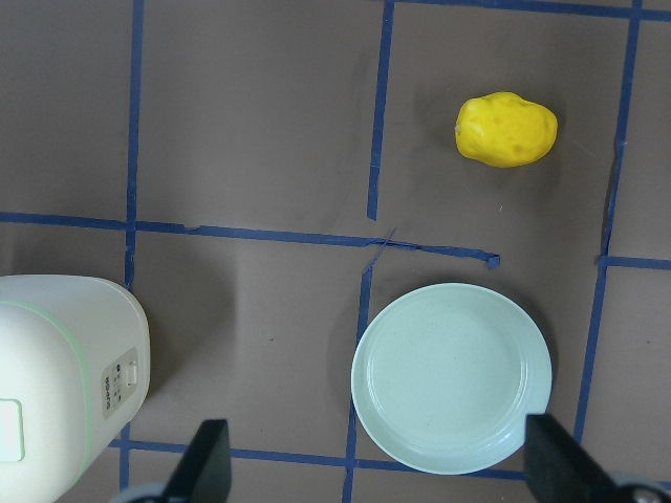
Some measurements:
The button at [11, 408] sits 29.3 centimeters from the gripper's fingertips.
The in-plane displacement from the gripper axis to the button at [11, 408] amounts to 23.5 centimeters to the left and 6.3 centimeters down.
